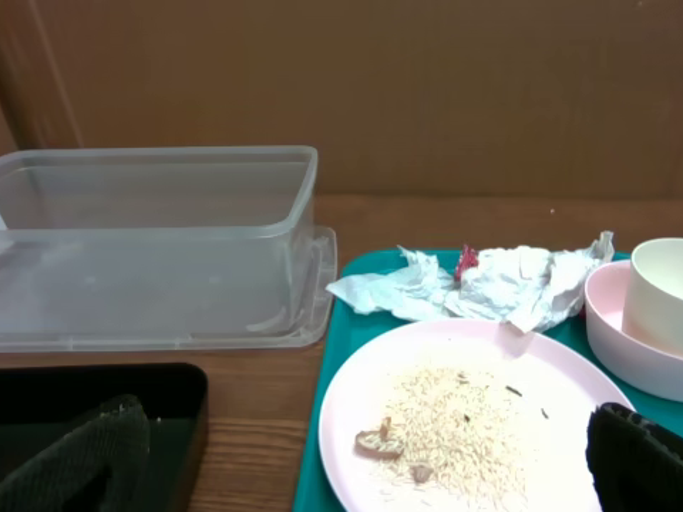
Query: What's the distance from my viewpoint to the surface at (x=557, y=181)?
Result: 57.5 cm
Query: Is the surface at (x=271, y=312) nearer the camera than the surface at (x=548, y=472) is?
Result: No
Query: What is the direct line distance between the surface at (x=557, y=181) and the surface at (x=71, y=259)?
Result: 53.3 cm
Query: What is the depth value of the surface at (x=403, y=303)?
Result: 37.3 cm
Query: The surface at (x=308, y=474) and the surface at (x=71, y=259): which of them is farther from the lens?
Result: The surface at (x=71, y=259)
